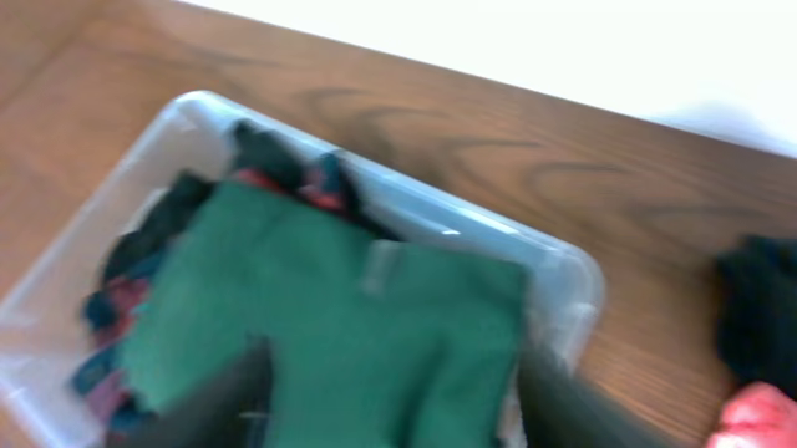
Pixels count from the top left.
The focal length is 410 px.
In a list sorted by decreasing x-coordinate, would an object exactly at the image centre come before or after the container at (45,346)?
before
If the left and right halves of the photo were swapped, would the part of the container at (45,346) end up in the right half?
yes
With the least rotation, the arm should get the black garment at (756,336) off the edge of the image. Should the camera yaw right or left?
left
